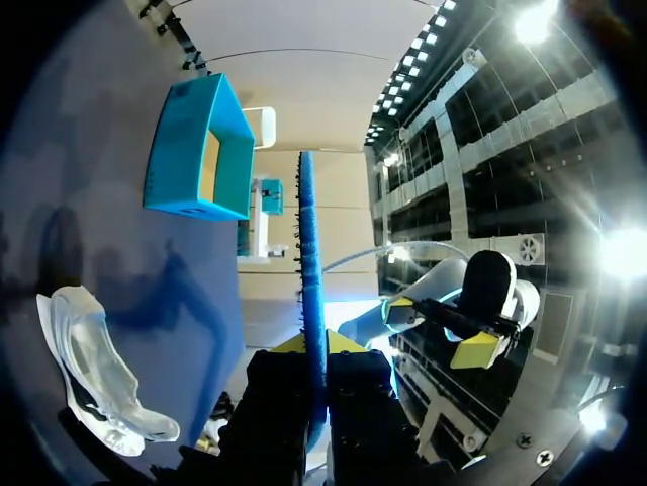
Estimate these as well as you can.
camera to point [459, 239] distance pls around 12.7 ft
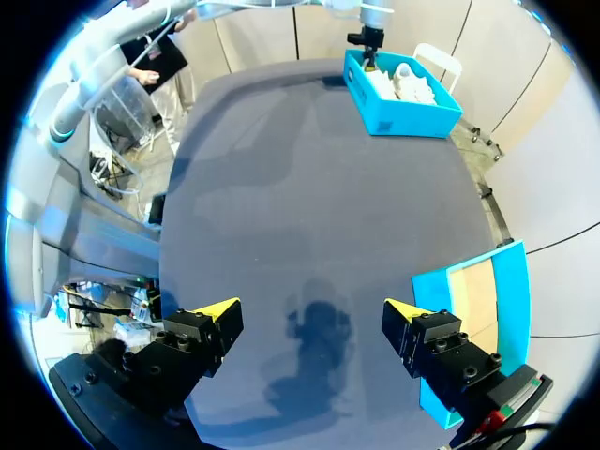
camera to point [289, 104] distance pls around 1.9 ft
